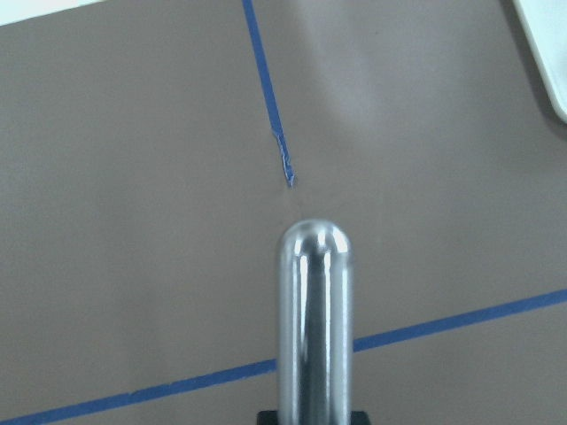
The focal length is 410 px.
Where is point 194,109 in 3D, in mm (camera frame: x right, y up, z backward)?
(-88, 104, -405)

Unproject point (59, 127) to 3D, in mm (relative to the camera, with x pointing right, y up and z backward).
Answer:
(-222, 87, -407)

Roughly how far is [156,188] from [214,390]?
0.187 meters

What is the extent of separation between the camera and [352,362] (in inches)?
13.26

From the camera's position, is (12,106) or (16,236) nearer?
(16,236)

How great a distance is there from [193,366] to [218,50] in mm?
303

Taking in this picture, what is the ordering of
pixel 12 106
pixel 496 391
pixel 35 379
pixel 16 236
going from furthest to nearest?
pixel 12 106 > pixel 16 236 > pixel 35 379 > pixel 496 391

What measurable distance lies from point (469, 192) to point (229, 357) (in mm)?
255

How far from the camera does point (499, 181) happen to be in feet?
1.216

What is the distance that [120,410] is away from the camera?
33.8 centimetres

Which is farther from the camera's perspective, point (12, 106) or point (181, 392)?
point (12, 106)

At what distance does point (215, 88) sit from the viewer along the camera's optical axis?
409 millimetres

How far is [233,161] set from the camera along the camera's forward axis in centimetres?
38.9

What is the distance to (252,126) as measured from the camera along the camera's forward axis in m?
0.397

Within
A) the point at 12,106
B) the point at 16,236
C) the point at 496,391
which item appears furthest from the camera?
the point at 12,106

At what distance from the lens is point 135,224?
379 millimetres

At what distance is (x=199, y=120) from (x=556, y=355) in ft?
1.223

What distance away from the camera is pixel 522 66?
1.302 ft

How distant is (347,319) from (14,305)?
348mm

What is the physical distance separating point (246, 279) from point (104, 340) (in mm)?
133

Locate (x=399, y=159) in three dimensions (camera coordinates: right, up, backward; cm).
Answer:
(10.6, 5.1, -38.1)

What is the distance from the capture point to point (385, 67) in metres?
0.405

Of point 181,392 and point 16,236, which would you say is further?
point 16,236
